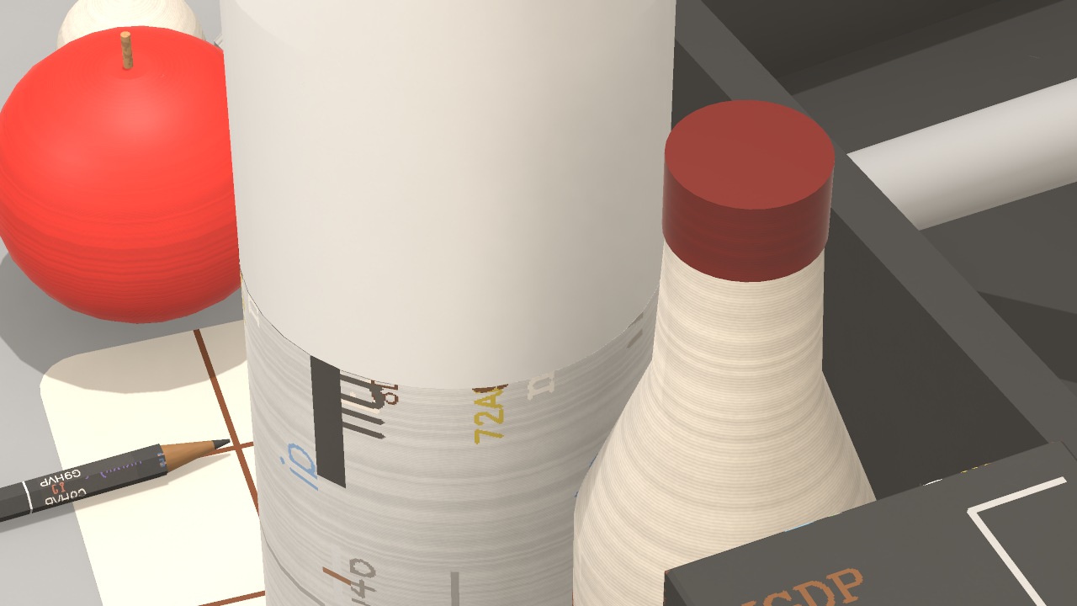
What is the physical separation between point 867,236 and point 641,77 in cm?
12.9

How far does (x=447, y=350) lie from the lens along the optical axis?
64.0cm

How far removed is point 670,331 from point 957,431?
0.140 meters

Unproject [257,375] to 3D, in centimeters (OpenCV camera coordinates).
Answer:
(-5.8, 1.5, 68.2)

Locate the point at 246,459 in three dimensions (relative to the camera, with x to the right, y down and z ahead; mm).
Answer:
(-75, 40, 851)

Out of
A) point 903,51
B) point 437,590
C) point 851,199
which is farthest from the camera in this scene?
point 903,51

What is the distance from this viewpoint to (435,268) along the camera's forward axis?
0.626 metres

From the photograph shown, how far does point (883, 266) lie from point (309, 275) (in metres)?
0.149

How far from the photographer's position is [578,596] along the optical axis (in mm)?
650

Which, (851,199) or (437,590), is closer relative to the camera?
(437,590)

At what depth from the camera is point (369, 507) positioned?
26.57 inches

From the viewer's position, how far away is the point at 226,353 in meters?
0.880

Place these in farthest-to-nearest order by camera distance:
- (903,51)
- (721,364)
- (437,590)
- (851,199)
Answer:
(903,51)
(851,199)
(437,590)
(721,364)

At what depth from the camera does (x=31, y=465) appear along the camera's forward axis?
2.786 ft

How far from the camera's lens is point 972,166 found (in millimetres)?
840

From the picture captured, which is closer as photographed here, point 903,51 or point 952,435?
point 952,435

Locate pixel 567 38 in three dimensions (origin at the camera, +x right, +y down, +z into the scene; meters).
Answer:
(0.005, -0.048, 0.599)

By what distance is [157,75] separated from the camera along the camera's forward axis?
33.46 inches

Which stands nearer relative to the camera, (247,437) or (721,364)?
(721,364)

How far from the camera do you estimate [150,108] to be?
0.843 metres

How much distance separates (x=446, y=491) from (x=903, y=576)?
6.80 inches

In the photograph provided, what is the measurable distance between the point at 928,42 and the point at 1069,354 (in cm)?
13.6

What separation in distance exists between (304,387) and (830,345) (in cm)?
15.4
